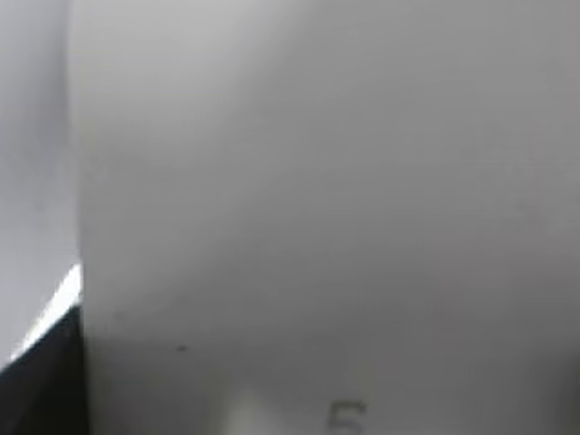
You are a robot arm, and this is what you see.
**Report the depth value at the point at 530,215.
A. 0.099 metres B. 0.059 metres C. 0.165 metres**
A. 0.099 metres

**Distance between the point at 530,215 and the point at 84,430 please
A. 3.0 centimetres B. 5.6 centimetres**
B. 5.6 centimetres

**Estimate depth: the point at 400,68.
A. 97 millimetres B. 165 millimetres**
A. 97 millimetres

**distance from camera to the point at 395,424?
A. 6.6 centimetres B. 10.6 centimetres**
B. 10.6 centimetres

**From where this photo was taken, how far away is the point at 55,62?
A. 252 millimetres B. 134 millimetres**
B. 134 millimetres

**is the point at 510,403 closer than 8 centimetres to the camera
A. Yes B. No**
B. No

